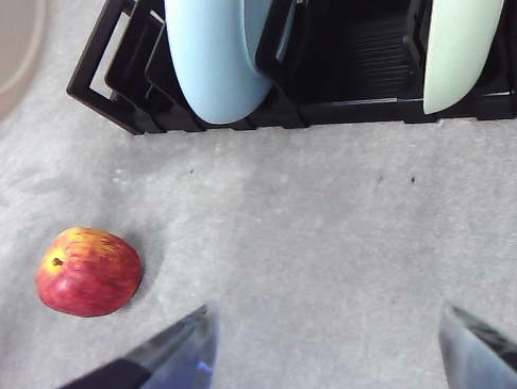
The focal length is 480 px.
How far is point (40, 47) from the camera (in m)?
0.693
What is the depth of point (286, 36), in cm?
38.5
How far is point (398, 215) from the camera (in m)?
0.322
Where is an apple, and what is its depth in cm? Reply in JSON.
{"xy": [89, 271], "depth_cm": 37.2}
